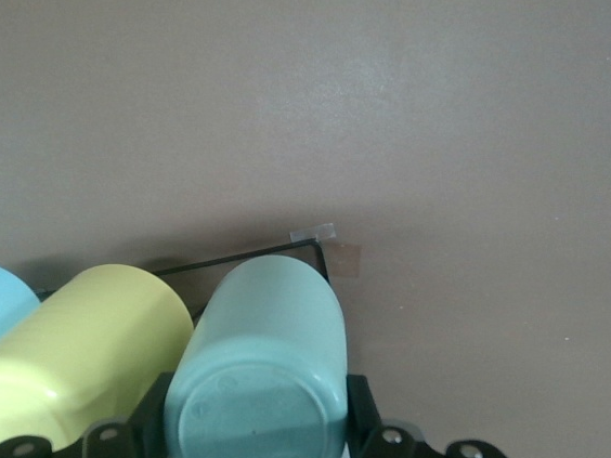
- Distance from camera to the pale sage green cup located at x=262, y=388: does it exceed 200mm? (Y/N)
- N
- Depth comparison between the spot at x=88, y=334 and the spot at x=420, y=89: which is farther?
- the spot at x=420, y=89
- Say the depth of the spot at x=46, y=337.
- 152mm
- How distant is the spot at x=46, y=337 from the pale sage green cup located at x=262, y=388?
- 92mm
- what depth is the spot at x=89, y=179 at
- 281mm
